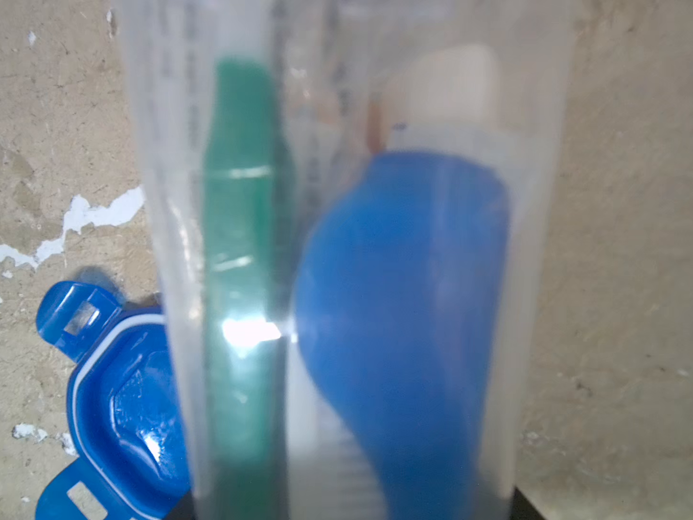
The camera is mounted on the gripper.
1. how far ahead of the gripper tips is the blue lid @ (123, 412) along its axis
1.5 in more.
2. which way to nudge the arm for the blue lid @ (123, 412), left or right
Left, judging by the image.
